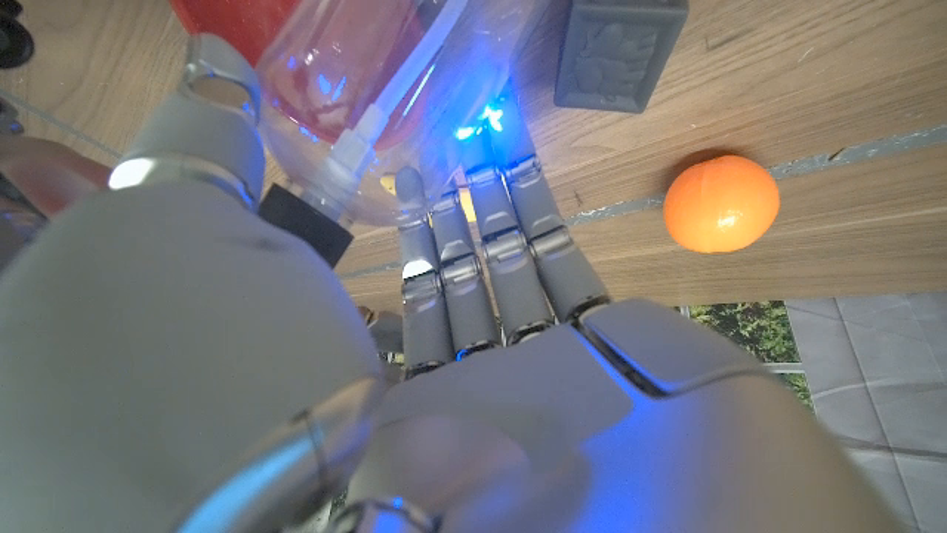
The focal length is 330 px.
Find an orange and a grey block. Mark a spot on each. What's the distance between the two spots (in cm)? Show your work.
Orange: at (719, 203), depth ≈ 25.5 cm
Grey block: at (619, 54), depth ≈ 18.0 cm
Gap in the image plane ≈ 12.7 cm
Depth gap = 25.5 − 18.0 = 7.5 cm
Distance = √(gap in the image plane² + depth gap²) = √(12.7² + 7.5²) = 14.7 cm
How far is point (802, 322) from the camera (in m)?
0.434
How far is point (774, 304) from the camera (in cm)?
45.9
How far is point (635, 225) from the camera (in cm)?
38.2
